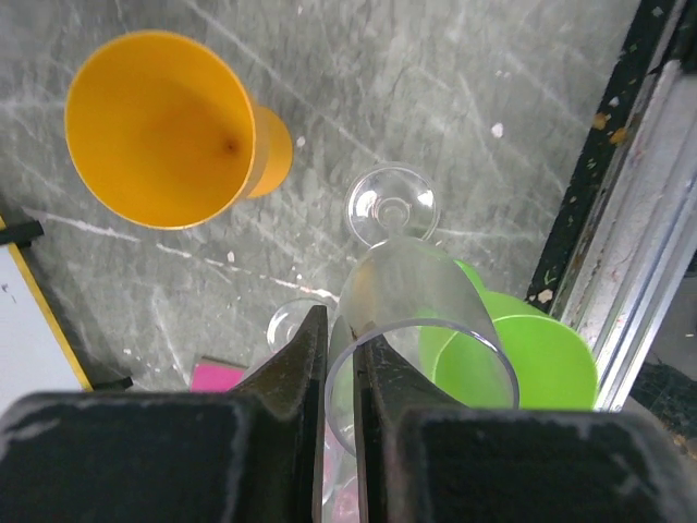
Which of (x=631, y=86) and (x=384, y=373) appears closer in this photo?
(x=384, y=373)

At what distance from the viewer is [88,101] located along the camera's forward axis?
187 mm

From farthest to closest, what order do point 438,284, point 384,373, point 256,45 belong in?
point 256,45 → point 438,284 → point 384,373

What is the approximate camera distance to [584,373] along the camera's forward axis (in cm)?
21.0

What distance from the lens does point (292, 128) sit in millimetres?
342

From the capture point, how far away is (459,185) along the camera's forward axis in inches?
13.90

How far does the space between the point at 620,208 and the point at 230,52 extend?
34.5 cm

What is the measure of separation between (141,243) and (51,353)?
0.367 feet

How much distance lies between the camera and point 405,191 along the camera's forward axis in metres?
0.347

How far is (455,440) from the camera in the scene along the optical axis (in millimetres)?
32

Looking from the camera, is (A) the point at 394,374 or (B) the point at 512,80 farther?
(B) the point at 512,80

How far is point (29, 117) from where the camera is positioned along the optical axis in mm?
337

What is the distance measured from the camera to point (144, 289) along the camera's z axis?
0.365 metres

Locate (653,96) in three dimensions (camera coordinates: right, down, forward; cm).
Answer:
(25.0, -13.7, 34.4)

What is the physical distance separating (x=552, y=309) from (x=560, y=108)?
173 mm

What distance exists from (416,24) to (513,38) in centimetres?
7.7

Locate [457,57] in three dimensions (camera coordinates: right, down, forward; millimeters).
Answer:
(87, -163, 334)

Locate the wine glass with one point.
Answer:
(405,286)
